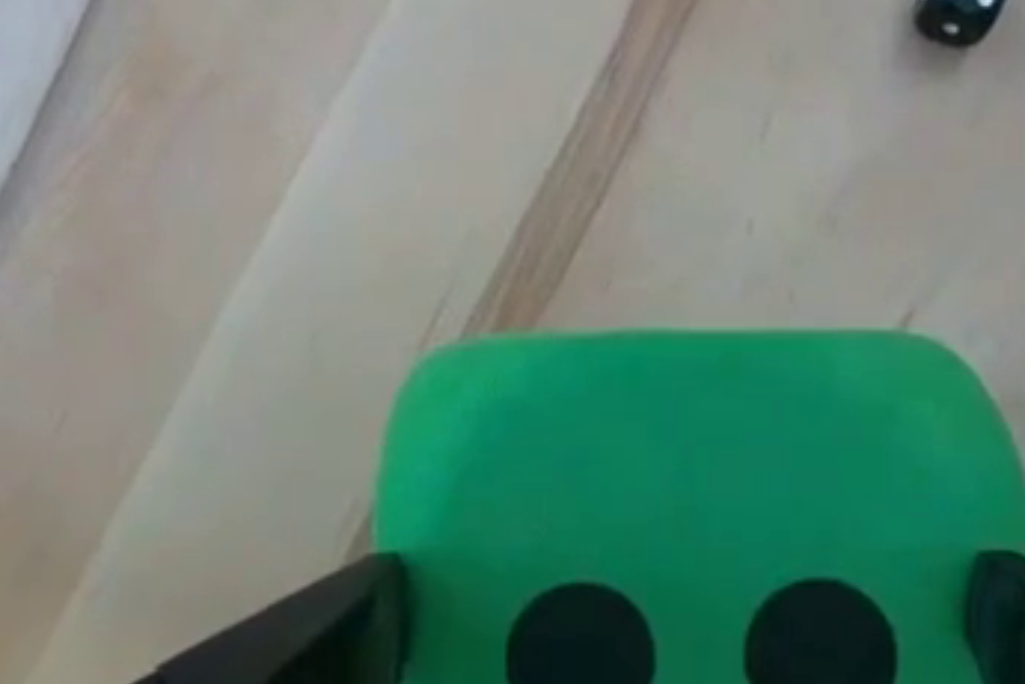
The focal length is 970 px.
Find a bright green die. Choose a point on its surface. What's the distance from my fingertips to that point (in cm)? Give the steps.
Where the fingertips would meet: pixel (697, 587), depth ≈ 11.0 cm
Bright green die: pixel (681, 468), depth ≈ 10.6 cm
Forward = object depth - fingertip depth = 10.6 - 11.0 = -0.4 cm
Right of the fingertips ≈ -0.2 cm
Down from the fingertips ≈ -1.4 cm
Straight-line distance = sqrt(forward^2 + right^2 + down^2) = sqrt((-0.4)^2 + (-0.2)^2 + (-1.4)^2) = 1.5 cm
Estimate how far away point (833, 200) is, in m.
0.189
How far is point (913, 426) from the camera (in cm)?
10.7
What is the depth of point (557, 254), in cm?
18.9
